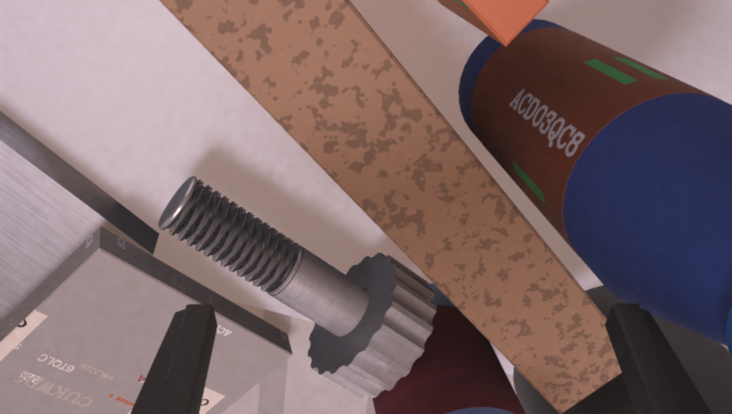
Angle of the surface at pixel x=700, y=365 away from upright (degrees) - 1 deg
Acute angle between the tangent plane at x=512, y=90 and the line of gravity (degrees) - 0 deg
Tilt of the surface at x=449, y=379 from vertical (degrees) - 0 deg
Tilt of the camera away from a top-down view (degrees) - 28 deg
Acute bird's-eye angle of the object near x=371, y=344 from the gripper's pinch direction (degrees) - 41 deg
